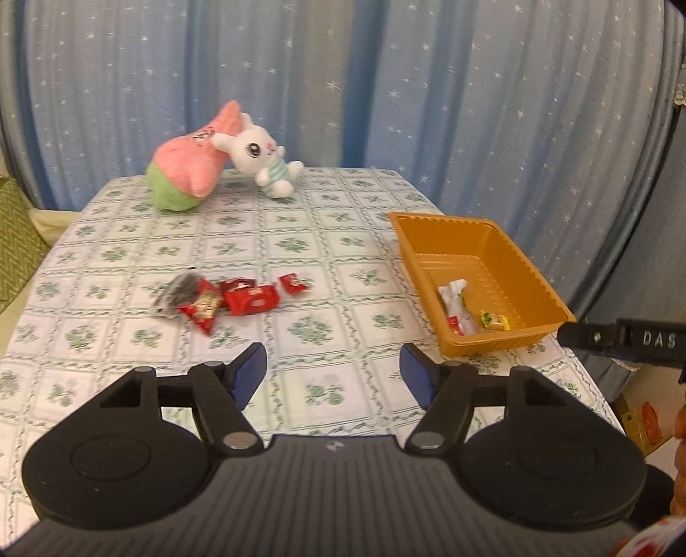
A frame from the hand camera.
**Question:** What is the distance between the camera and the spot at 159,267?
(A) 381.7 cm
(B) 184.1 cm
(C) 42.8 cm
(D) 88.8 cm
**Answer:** C

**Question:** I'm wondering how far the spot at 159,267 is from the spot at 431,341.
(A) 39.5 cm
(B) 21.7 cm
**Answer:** A

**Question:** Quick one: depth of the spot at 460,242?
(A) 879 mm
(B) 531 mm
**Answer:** B

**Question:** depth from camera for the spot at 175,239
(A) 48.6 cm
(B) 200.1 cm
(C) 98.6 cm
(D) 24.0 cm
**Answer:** A

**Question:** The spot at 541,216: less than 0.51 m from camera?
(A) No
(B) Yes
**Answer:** A

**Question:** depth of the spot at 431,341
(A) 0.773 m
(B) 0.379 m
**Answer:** B

